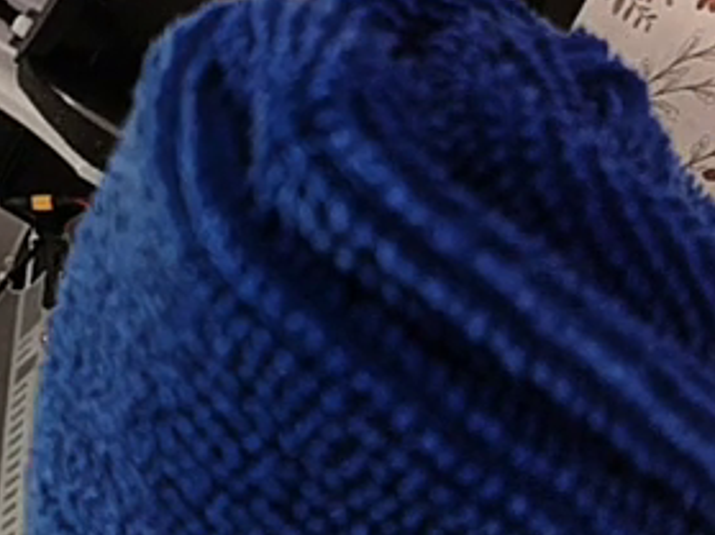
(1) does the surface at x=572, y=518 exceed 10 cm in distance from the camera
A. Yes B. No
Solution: B
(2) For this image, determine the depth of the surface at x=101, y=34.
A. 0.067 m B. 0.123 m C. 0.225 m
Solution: C
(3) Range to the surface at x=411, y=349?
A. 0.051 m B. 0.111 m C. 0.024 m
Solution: A
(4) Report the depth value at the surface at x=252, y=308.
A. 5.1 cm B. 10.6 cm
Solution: A
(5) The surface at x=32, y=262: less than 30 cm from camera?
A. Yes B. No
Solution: B
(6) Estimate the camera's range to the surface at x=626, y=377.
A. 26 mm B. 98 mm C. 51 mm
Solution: C
